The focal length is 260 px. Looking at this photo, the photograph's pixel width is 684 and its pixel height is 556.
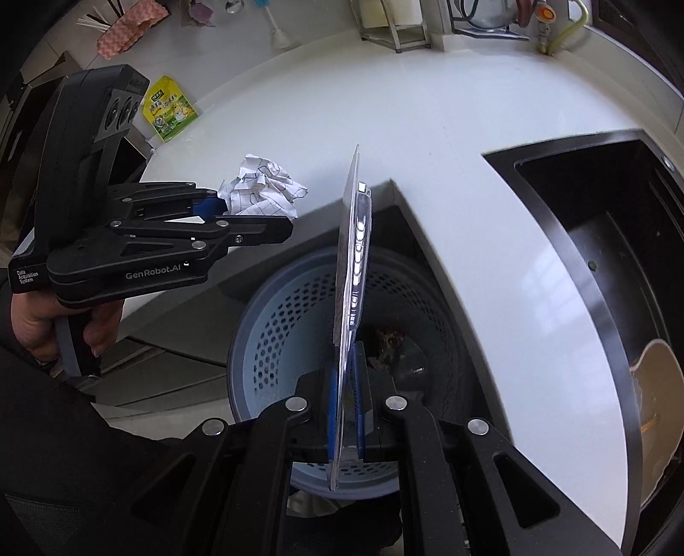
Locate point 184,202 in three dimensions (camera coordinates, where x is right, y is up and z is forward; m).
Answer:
(-0.110, 0.061, 0.151)

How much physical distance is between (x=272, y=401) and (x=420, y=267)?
24.7 cm

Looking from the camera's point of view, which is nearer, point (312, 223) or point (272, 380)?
point (312, 223)

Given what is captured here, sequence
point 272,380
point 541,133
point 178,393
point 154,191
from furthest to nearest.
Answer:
point 178,393, point 272,380, point 541,133, point 154,191

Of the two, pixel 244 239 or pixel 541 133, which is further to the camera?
pixel 541 133

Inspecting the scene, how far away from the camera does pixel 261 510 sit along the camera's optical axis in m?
0.039

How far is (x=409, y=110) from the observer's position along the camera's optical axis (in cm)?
25.7

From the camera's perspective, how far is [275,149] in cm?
29.5

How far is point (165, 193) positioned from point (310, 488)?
0.276m

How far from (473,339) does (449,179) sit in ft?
0.451

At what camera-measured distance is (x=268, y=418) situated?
69mm

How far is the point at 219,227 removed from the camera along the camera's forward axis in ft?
0.405

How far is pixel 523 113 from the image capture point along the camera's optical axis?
21.2 centimetres

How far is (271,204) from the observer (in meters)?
0.151

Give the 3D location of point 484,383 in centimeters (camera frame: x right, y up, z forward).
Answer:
(9.7, -6.4, 15.5)

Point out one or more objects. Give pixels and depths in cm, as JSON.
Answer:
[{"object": "bin", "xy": [274, 338], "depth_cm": 34.3}, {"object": "flat package", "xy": [353, 273], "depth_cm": 11.9}]

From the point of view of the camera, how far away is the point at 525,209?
0.561 ft

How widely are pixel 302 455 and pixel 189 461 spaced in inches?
1.31
